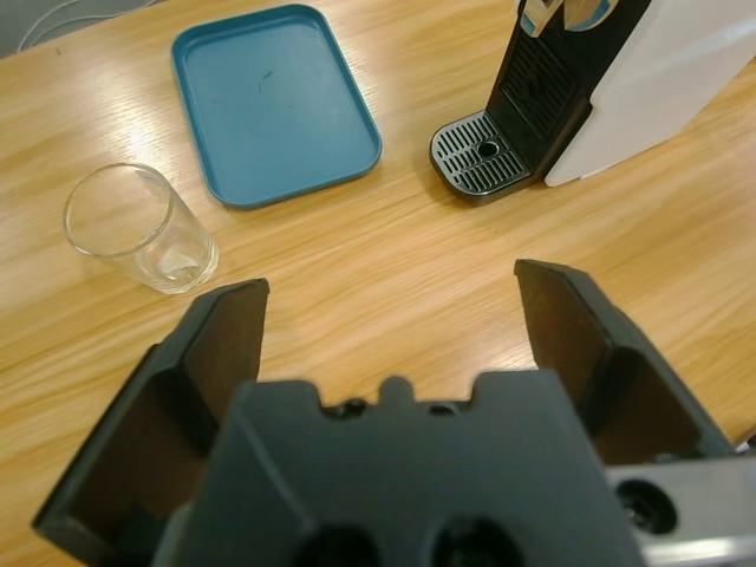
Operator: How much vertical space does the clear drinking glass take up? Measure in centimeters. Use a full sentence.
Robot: In this pose, the height of the clear drinking glass is 8.1 centimetres.
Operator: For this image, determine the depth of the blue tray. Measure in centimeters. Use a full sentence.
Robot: Looking through the camera, the blue tray is about 36.1 centimetres away.
